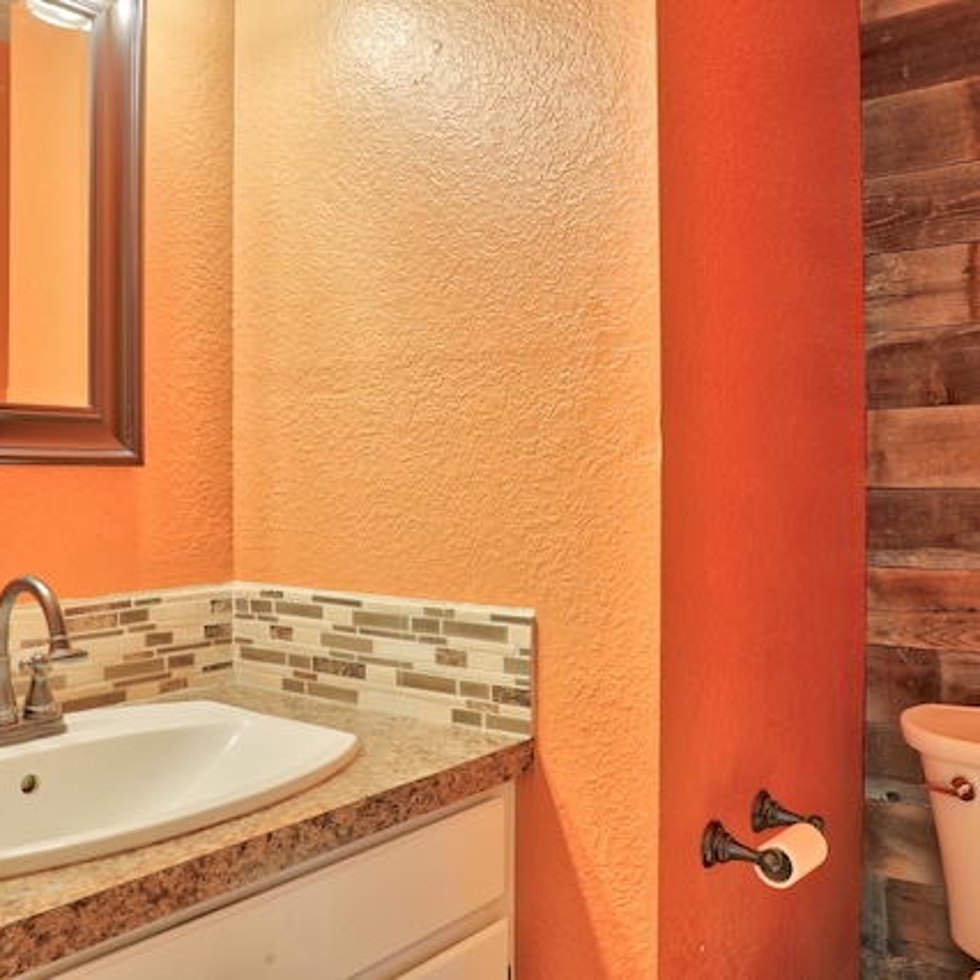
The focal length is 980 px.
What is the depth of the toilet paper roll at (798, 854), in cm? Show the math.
Endpoints: (759, 878), (822, 832)
Real size ≈ 9.0 cm
Size in pixels = √((822 - 759)² + (878 - 832)²) = 78 px
Distance = focal length · real size / size in pixels = 980 · 9.0 / 78 = 113.1 cm
